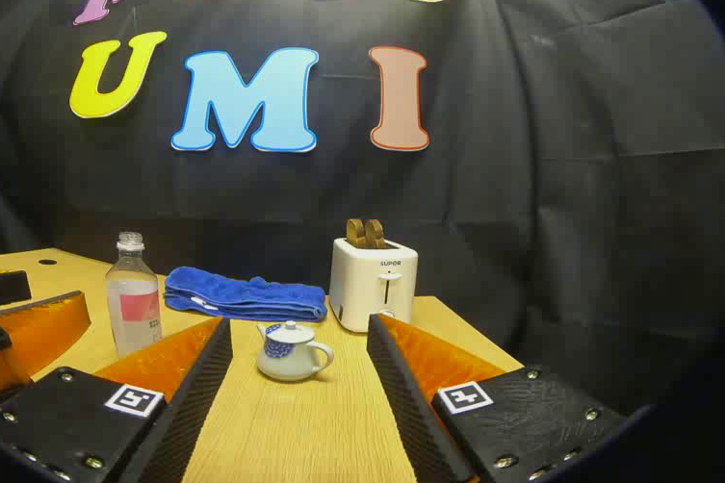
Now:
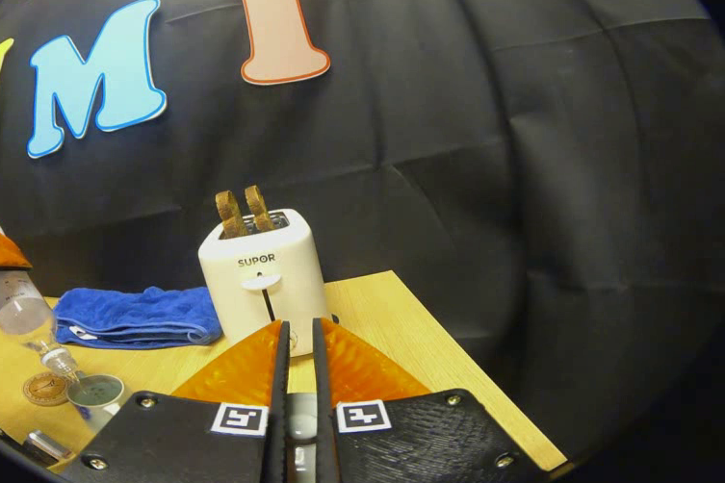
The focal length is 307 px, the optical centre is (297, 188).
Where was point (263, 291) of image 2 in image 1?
[387, 283]
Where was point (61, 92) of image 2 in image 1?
[218, 103]
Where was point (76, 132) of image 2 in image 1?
[229, 141]
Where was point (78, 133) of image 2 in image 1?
[231, 143]
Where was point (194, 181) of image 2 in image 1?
[318, 205]
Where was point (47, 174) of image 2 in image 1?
[186, 166]
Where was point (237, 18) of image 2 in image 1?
[374, 90]
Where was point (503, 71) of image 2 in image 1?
[542, 173]
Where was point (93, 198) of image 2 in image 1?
[229, 199]
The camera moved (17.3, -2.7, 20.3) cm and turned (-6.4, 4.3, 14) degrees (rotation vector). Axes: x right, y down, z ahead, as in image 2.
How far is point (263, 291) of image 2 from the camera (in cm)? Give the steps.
Match in image 1: (387, 283)
Lens distortion: too large to triangulate
Depth ≈ 28.1 cm
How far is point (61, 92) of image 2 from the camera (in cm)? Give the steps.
Match in image 1: (218, 103)
Lens distortion: too large to triangulate
Depth ≈ 46.0 cm
